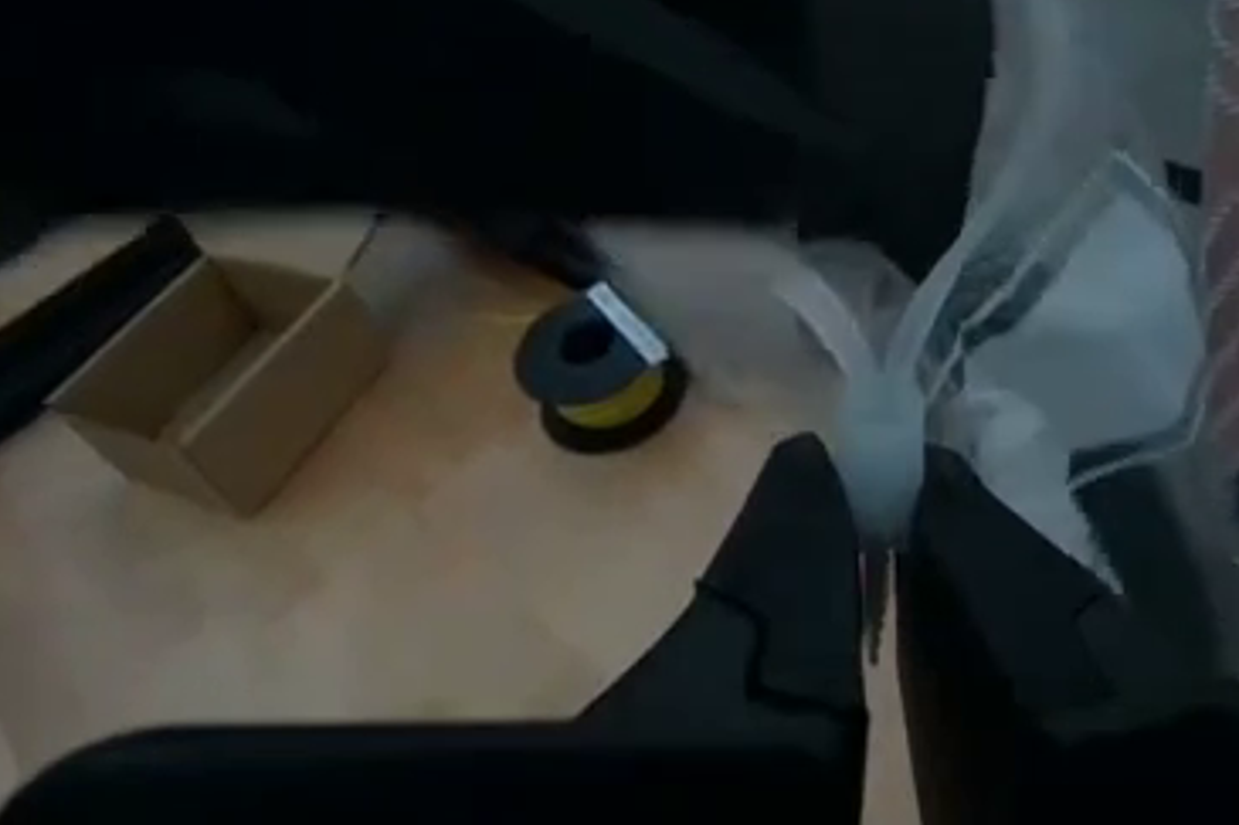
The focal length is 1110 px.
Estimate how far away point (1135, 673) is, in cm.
6.2
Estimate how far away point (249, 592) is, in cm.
45.6
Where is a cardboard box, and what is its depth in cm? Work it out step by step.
Location: (235, 409)
Opposite edges: (130, 477), (327, 280)
Span in pixels = sqrt((327 - 130)**2 + (477 - 280)**2) = 279 px
Actual span ~ 12.4 cm
Distance = focal length * actual span / span in pixels = 1110 * 12.4 / 279 = 49.3 cm
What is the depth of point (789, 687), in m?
0.06
